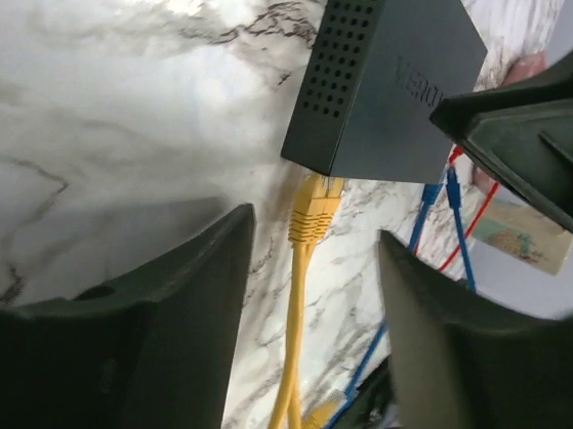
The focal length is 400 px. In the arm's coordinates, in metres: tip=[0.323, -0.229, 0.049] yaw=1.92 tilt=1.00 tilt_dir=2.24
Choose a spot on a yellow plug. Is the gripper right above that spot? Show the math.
Yellow plug: at (316, 206)
Going straight down, the gripper lands at: (254, 211)
Gap right in the image ≈ 0.020 m
Gap up in the image ≈ -0.003 m
Image right, in the arm's axes = (cos(yaw), sin(yaw)) = (cos(1.92), sin(1.92)) = (-0.342, 0.940)
Image up, in the arm's axes = (-sin(yaw), cos(yaw)) = (-0.940, -0.342)
Move = gap right * image right + gap up * image up = 0.020 * (-0.342, 0.940) + (-0.003) * (-0.940, -0.342) = (-0.004, 0.020) m
Target = tip + move = (0.323, -0.229) + (-0.004, 0.020) = (0.319, -0.209) m
Length of the move = sqrt((-0.004)^2 + 0.020^2) = 0.02040 m
Lined up (within 0.02 m)? 0.02040 >= 0.02, so no
